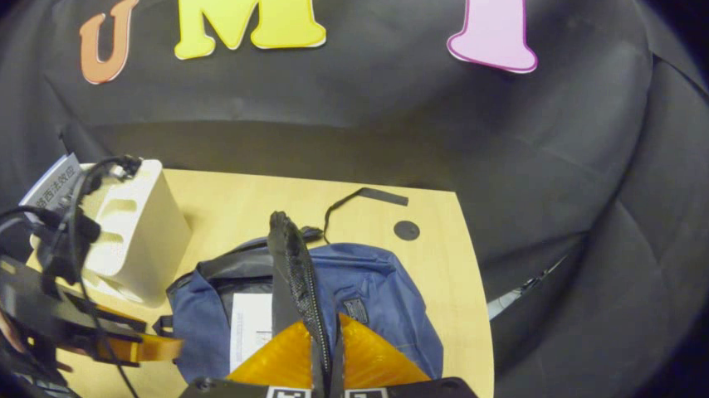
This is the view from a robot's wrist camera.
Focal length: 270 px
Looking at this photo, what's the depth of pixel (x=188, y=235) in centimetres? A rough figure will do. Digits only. 49
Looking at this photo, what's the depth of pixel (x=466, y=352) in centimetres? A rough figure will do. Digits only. 34
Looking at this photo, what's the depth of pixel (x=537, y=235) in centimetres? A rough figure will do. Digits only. 65
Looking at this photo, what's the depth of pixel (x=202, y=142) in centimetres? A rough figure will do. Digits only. 60
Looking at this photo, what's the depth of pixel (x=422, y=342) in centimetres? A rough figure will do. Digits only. 32
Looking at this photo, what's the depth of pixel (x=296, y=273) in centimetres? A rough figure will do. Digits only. 14
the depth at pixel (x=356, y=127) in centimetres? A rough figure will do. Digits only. 54
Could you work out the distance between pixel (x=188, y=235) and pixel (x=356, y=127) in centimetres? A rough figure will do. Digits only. 43
